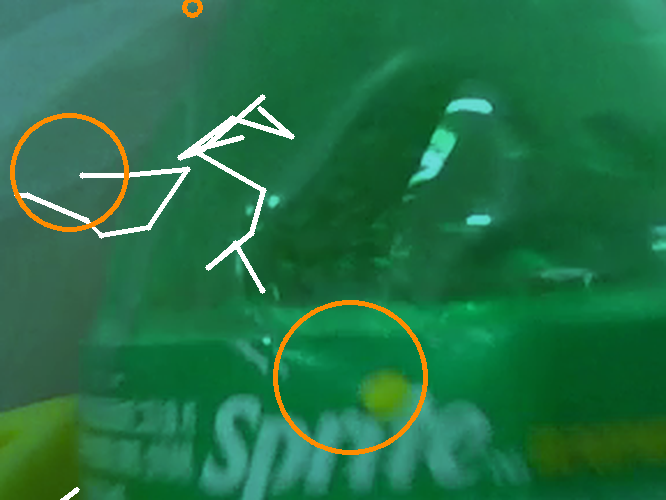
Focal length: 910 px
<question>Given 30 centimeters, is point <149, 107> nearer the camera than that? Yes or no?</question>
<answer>Yes</answer>
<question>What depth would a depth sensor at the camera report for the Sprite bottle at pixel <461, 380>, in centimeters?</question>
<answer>It's roughly 6.6 centimeters from the lens.</answer>
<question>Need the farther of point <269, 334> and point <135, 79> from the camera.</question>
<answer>The farther one is point <135, 79>.</answer>
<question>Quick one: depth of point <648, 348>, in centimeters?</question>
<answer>6.6 centimeters from the camera.</answer>
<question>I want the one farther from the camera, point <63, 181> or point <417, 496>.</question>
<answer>I think point <63, 181>.</answer>
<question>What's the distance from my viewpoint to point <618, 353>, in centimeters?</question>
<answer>6.6 centimeters, roughly.</answer>
